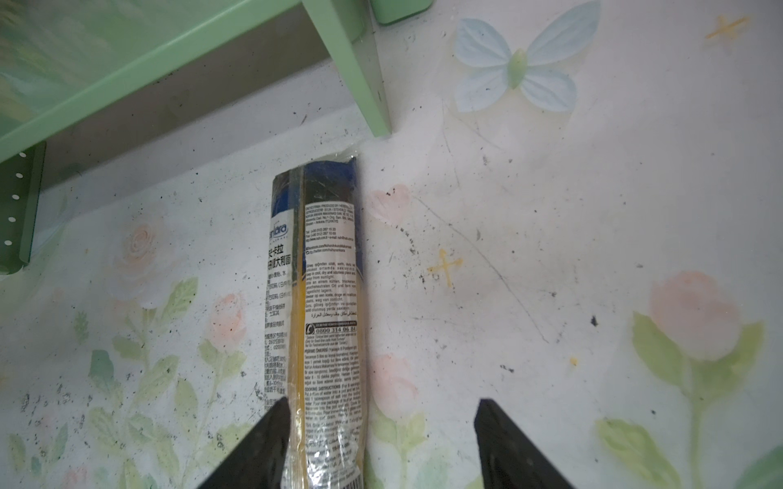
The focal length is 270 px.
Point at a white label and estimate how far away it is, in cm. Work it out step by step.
Pixel: (332, 384)
Edges: (304, 345), (358, 344)
Apparent size = √((358 − 304)² + (345 − 344)²) = 54 px
True size ≈ 3.5 cm
Depth = focal length × true size / apparent size = 270 × 3.5 / 54 = 17.5 cm
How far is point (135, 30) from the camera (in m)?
0.131
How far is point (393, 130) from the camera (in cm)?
23.1
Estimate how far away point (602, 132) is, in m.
0.184
